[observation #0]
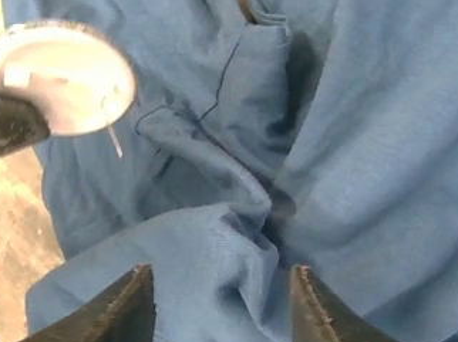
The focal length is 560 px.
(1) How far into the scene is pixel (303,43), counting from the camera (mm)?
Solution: around 248 mm
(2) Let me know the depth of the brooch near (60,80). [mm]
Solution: around 158 mm
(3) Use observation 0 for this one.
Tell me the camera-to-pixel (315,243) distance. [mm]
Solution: around 216 mm
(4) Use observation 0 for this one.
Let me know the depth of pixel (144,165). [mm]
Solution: around 283 mm
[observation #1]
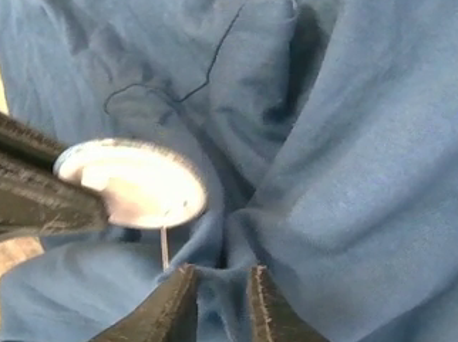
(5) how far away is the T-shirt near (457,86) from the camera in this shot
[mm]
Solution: around 175 mm
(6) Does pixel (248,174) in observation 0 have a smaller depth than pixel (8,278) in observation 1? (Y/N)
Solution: Y
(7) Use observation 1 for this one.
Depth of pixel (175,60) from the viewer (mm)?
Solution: around 227 mm
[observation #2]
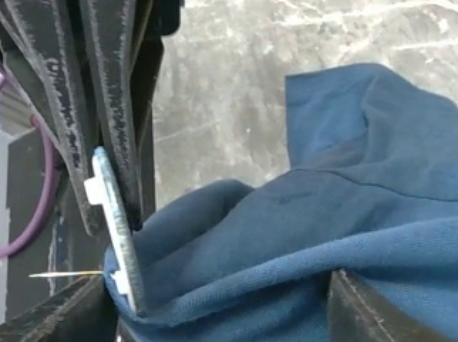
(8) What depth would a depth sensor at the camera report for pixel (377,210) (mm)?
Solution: around 253 mm
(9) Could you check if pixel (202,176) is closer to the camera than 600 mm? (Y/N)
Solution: Y
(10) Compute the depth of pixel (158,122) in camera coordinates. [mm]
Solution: around 432 mm
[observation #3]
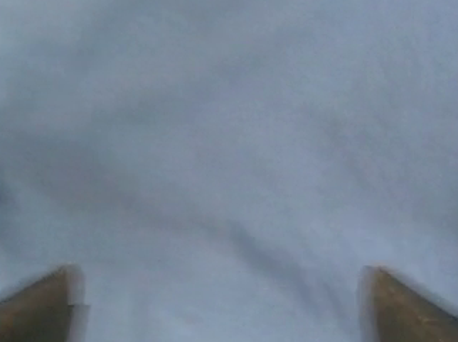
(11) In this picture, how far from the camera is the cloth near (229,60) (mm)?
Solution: around 289 mm
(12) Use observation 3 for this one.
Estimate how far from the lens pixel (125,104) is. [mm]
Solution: around 302 mm
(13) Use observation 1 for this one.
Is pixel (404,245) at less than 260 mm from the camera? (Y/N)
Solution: Y
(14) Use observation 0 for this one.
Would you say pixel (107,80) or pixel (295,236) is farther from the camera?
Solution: pixel (295,236)
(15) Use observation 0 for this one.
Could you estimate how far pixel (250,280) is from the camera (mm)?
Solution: around 192 mm
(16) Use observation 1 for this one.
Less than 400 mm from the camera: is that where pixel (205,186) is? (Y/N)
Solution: Y
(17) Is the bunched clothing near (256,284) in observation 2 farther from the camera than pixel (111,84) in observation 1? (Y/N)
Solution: N
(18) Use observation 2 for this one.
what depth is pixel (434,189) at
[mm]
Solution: around 269 mm
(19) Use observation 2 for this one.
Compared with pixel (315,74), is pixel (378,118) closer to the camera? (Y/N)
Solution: Y
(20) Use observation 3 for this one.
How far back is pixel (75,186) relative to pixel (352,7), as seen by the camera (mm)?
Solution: around 42 mm
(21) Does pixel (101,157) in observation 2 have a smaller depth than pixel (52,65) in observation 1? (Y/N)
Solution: Y
